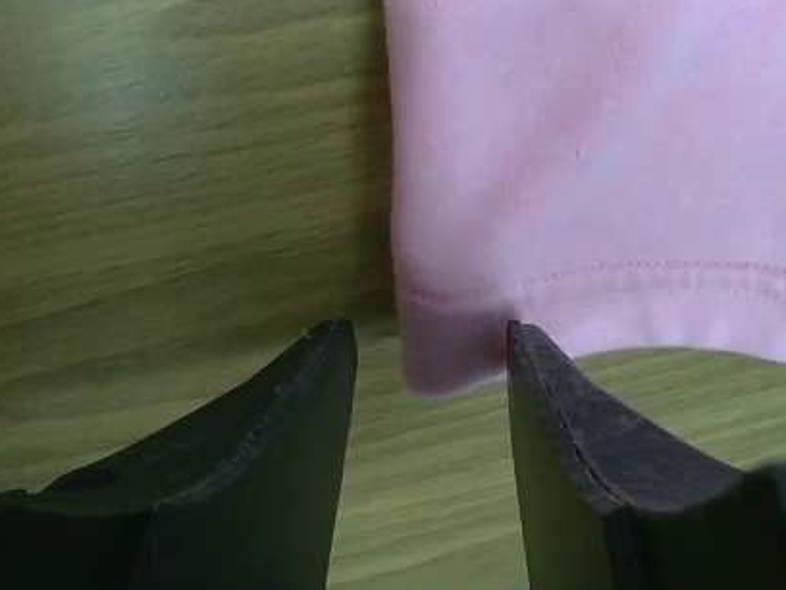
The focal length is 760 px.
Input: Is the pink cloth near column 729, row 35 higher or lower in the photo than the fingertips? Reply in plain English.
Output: The pink cloth near column 729, row 35 is higher in the photo.
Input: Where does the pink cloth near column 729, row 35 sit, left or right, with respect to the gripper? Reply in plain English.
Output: right
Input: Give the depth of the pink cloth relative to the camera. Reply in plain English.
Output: The camera is 0.137 m from the pink cloth.
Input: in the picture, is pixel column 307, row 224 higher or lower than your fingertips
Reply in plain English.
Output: Pixel column 307, row 224 is higher in the picture.
